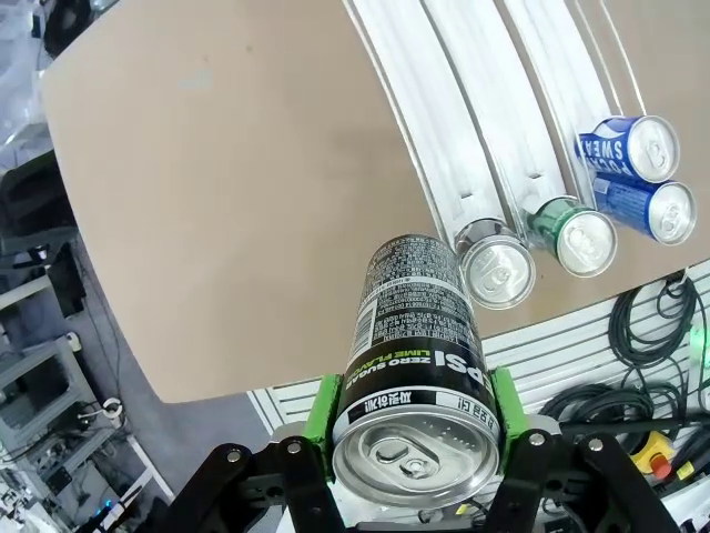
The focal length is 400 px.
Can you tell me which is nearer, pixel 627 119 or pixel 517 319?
pixel 627 119

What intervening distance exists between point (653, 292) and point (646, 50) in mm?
377

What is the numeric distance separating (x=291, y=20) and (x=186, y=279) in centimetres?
35.0

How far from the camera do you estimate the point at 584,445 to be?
0.088 metres

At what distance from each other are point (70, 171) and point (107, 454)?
7.906 feet

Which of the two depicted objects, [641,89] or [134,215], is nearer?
[641,89]

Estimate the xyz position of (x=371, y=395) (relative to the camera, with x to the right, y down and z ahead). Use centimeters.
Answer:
(0.5, 3.5, 10.8)

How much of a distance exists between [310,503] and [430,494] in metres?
0.048

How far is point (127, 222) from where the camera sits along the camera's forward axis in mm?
503

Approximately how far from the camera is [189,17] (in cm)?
40.2

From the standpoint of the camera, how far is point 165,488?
6.592 feet

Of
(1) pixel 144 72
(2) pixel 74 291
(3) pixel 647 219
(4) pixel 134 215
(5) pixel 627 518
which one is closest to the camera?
(5) pixel 627 518

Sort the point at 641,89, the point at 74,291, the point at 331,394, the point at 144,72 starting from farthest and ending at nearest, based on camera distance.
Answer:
the point at 74,291, the point at 144,72, the point at 641,89, the point at 331,394

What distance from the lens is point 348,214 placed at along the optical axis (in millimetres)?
441

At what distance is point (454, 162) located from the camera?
39.3 centimetres

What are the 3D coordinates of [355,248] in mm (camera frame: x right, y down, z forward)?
(3, -25, 451)

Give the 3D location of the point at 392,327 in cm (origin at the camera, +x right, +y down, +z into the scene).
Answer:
(1.3, 1.9, 13.4)

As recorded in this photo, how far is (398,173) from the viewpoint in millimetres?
417

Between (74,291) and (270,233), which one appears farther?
(74,291)

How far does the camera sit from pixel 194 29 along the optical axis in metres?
0.406

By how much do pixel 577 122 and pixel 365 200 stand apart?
0.245 metres

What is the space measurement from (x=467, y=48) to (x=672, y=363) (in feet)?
2.087

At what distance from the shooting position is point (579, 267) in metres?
0.271
